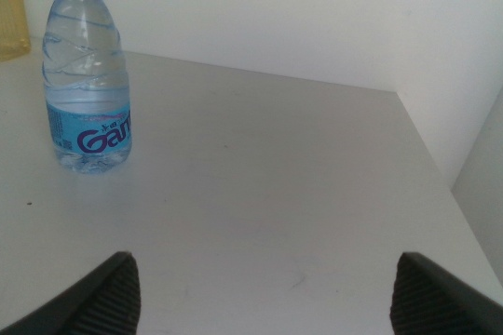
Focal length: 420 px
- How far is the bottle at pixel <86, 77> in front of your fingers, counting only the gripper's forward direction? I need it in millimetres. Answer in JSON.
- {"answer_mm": 220}
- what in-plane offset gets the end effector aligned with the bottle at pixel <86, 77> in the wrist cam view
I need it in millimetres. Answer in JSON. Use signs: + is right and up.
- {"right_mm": -128, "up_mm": 27}
